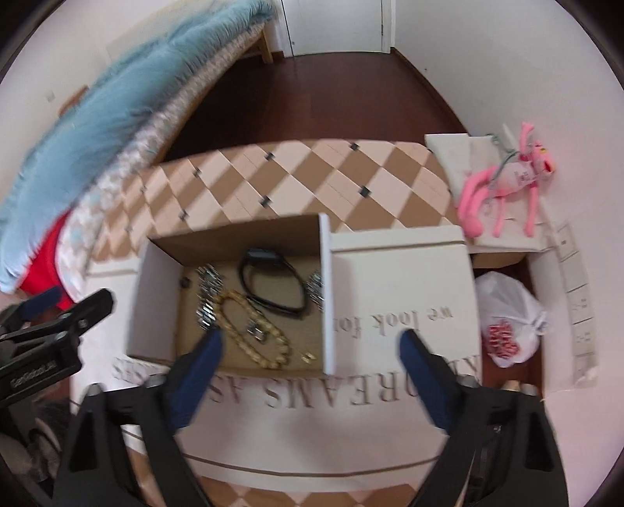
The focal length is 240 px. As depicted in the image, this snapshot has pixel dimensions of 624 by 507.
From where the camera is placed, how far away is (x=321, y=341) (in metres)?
0.213

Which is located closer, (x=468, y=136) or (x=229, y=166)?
(x=229, y=166)

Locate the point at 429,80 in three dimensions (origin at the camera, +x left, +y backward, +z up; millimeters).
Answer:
(-732, -1011, 1138)

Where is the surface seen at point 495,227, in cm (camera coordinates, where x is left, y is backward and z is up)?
(-48.6, -48.7, 10.0)

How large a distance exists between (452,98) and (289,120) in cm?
86.2

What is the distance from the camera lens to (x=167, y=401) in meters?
0.064

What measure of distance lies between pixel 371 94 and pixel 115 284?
4.836 feet

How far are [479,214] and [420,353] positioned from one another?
1.955 ft

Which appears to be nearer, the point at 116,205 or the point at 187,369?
the point at 187,369

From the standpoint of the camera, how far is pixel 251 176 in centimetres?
30.5

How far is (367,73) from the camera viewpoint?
4.067 feet

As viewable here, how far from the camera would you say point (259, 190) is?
0.962 ft

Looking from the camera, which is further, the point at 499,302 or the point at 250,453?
the point at 499,302

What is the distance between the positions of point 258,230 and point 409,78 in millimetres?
1754

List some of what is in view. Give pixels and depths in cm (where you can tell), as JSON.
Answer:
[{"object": "open white cardboard box", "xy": [155, 296], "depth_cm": 20.7}, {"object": "white plastic bag", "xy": [507, 323], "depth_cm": 42.9}, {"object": "black band", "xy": [272, 284]}, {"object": "gold chain", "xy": [249, 332]}, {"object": "pink plush toy", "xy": [507, 179], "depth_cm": 47.6}]

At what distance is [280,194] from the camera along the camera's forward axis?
28.7cm

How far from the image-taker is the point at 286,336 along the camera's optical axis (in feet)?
0.717

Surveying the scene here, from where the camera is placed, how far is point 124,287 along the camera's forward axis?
0.872 ft
